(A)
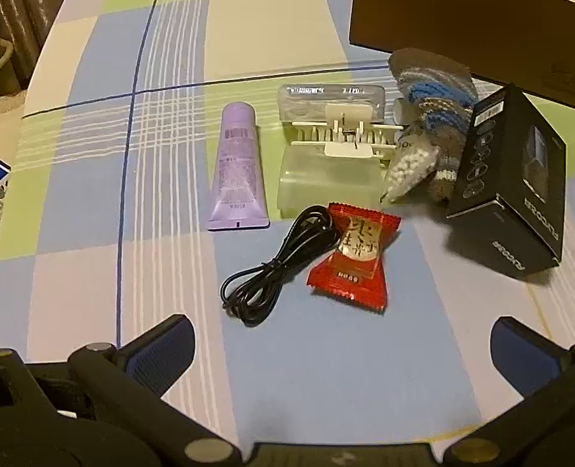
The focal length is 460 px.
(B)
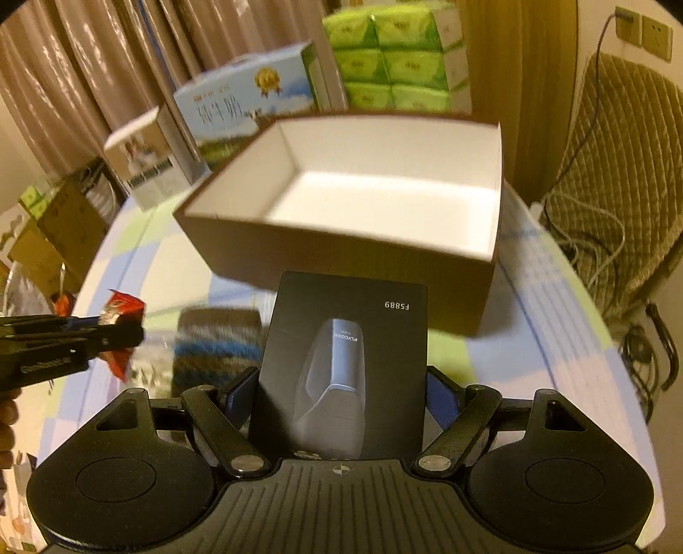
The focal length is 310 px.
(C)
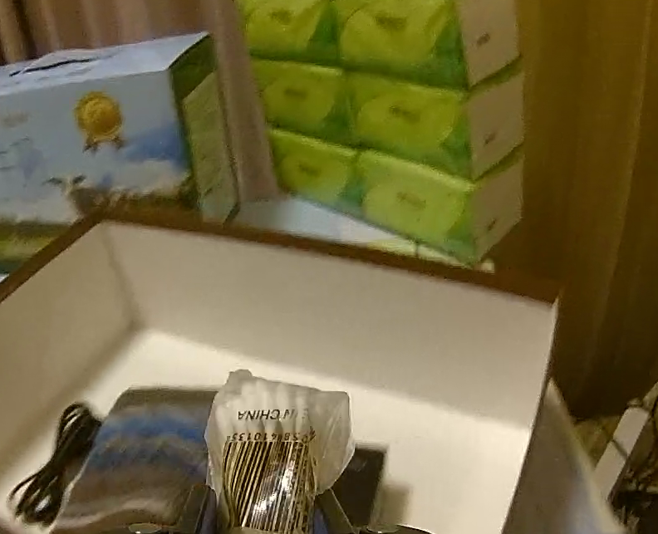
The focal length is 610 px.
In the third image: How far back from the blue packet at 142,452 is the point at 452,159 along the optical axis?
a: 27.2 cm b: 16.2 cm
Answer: b
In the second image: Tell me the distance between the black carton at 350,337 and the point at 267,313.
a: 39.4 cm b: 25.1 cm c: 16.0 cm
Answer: b
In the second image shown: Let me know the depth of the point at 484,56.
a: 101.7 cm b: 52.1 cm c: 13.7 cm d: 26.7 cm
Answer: b
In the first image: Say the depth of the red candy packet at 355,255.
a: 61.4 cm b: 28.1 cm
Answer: b
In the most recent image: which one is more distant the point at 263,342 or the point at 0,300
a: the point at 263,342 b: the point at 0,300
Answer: a
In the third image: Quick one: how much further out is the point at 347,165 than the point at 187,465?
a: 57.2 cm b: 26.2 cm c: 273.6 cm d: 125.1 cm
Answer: b
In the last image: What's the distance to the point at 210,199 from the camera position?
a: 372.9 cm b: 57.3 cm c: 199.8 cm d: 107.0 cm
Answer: b
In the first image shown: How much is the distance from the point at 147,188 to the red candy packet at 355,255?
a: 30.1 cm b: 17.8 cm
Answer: b
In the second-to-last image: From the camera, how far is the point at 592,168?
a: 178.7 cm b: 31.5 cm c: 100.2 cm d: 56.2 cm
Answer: d
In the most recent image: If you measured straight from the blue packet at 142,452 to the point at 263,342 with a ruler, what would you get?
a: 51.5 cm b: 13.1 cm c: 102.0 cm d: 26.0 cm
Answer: b
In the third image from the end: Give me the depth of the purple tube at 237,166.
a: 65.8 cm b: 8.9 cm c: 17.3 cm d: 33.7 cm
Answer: d
